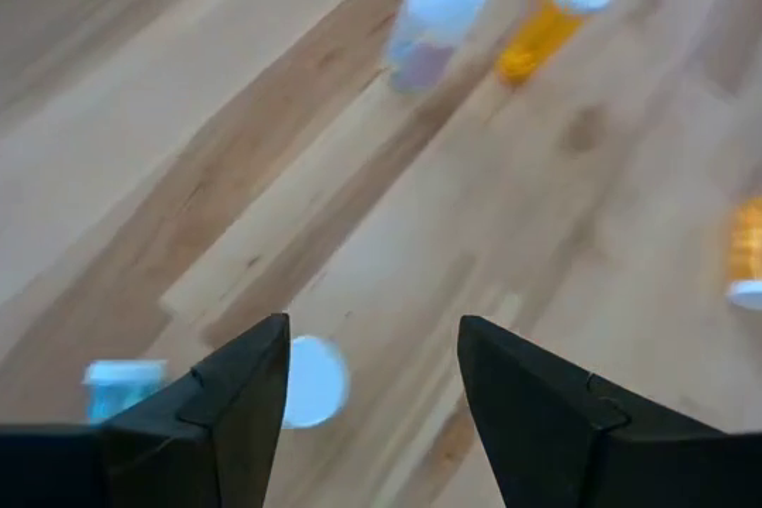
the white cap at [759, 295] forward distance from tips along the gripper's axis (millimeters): 122
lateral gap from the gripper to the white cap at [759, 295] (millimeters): right: 210
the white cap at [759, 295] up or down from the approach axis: down
